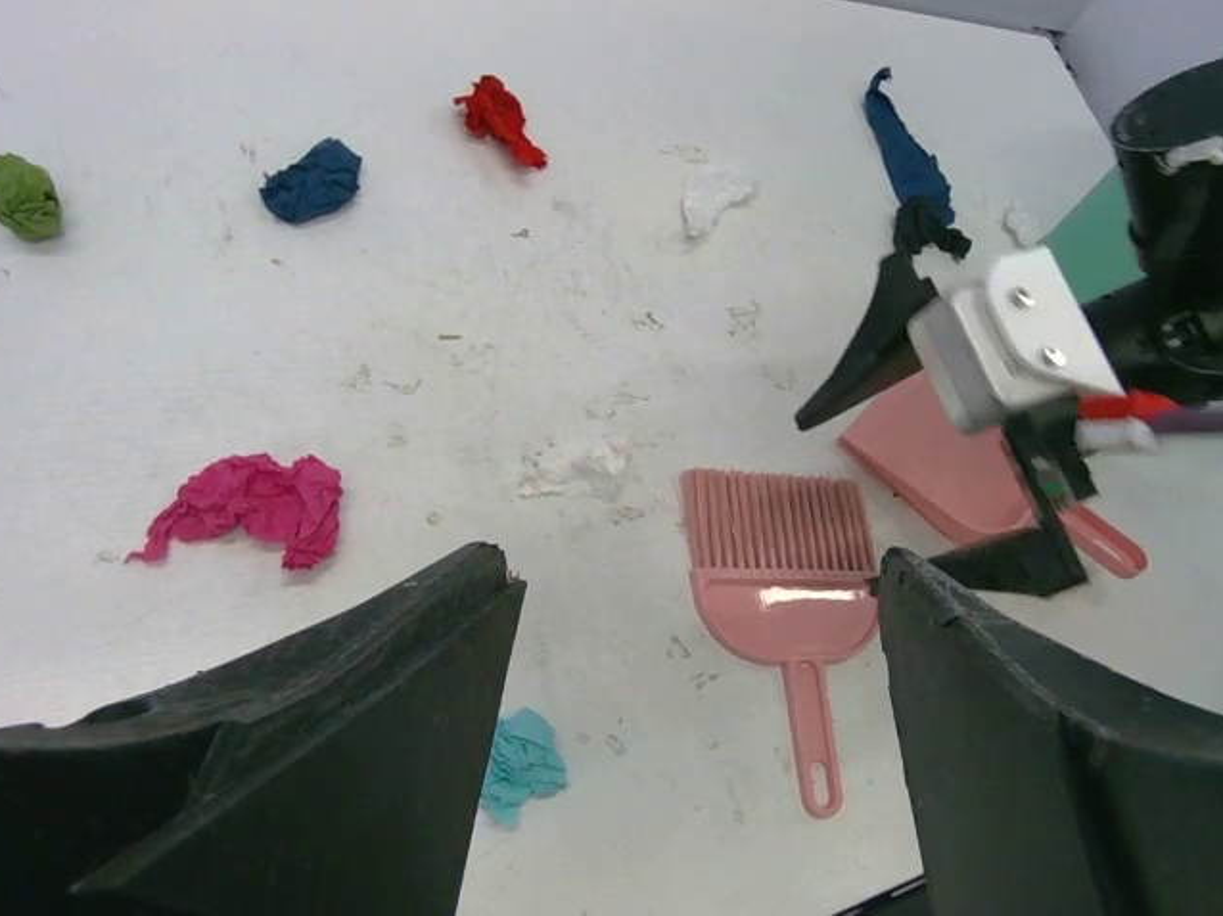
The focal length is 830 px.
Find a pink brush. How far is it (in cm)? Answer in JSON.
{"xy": [777, 531], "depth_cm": 49.4}
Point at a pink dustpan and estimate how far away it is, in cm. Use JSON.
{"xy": [947, 470], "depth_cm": 56.8}
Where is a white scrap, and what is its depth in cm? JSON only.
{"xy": [721, 186], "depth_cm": 59.7}
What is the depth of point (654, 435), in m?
0.49
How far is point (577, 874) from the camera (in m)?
0.38
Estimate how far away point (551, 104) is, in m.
0.57
